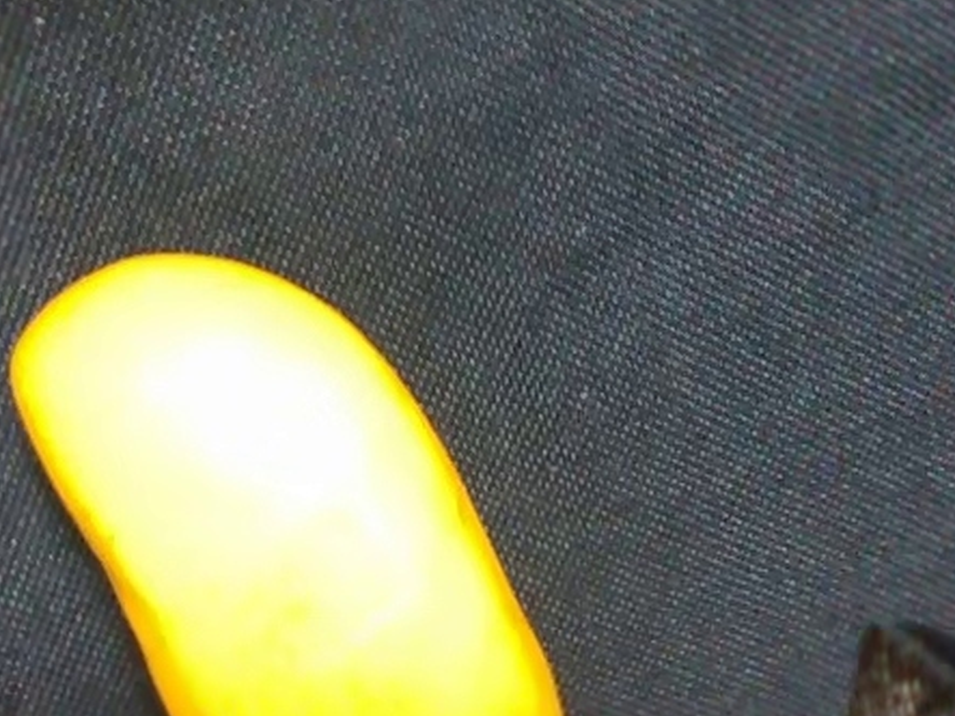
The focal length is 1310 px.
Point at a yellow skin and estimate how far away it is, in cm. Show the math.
Location: (259, 486)
Endpoints: (141, 645), (462, 483)
Apparent span = √((462 - 141)² + (645 - 483)²) = 360 px
True span ≈ 5.6 cm
Depth = focal length · true span / apparent span = 1310 · 5.6 / 360 = 20.4 cm
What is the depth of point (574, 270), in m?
0.241
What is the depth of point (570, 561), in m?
0.257
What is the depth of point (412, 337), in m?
0.241
